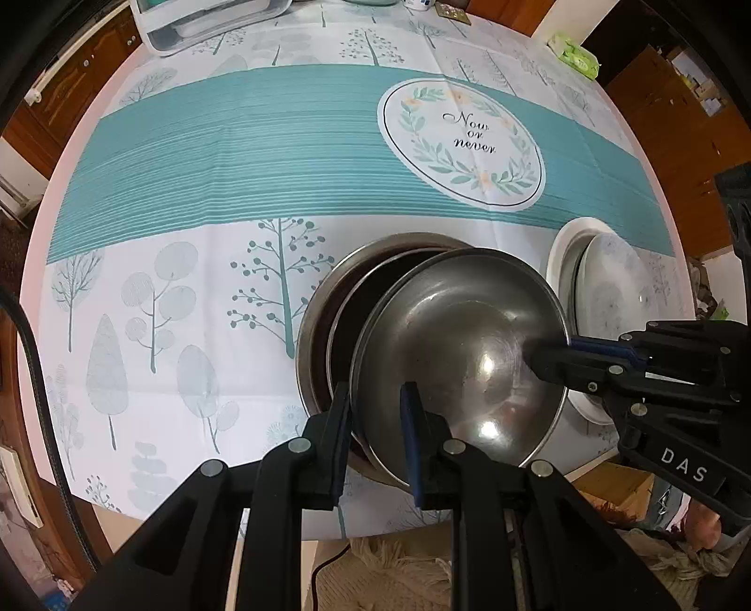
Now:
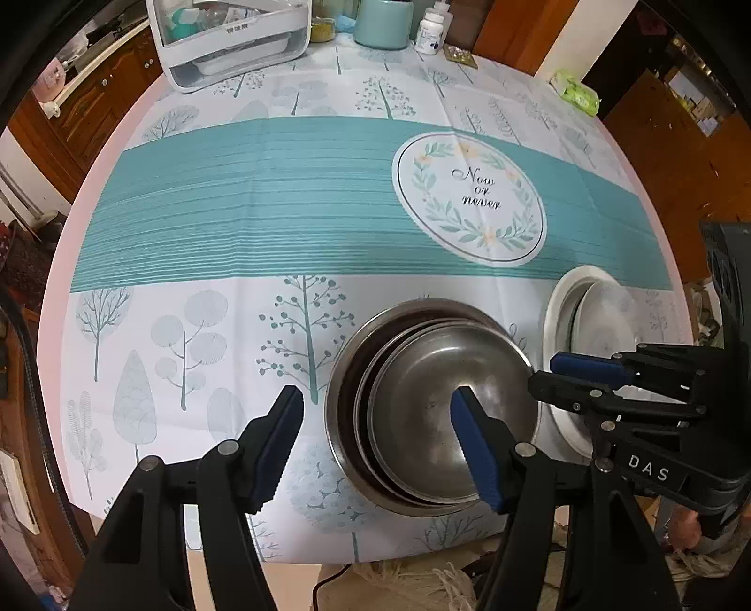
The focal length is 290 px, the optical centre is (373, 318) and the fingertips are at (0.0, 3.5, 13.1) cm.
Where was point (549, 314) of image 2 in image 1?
[551, 262]
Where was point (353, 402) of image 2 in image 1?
[325, 347]
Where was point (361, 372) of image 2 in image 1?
[335, 313]
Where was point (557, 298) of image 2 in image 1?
[559, 247]
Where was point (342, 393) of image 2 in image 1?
[318, 342]
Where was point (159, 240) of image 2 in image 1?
[131, 198]
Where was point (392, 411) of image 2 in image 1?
[381, 374]
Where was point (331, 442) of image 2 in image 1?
[304, 399]
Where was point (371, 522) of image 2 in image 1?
[356, 494]
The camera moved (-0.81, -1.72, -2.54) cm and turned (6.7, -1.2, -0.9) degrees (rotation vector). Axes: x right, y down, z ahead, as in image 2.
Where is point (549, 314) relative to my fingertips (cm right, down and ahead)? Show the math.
Same point in image 1: (551, 262)
Lens distortion: too large to triangulate
Estimated depth ≈ 25.1 cm
Right of the camera ≈ 17.5 cm
Down from the camera ≈ -0.5 cm
Offset = (right, down, depth) - fingertips = (17.5, -0.5, 25.1) - (0.0, 3.5, 13.1) = (17.5, -4.0, 12.0) cm
Between the fingers? no
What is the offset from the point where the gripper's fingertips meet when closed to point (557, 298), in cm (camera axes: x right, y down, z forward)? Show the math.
Same point in image 1: (559, 247)
Lens distortion: too large to triangulate
Estimated depth ≈ 25.6 cm
Right of the camera ≈ 19.1 cm
Down from the camera ≈ -2.1 cm
Offset = (right, down, depth) - fingertips = (19.1, -2.1, 25.6) - (0.0, 3.5, 13.1) = (19.1, -5.6, 12.5) cm
Between the fingers? no
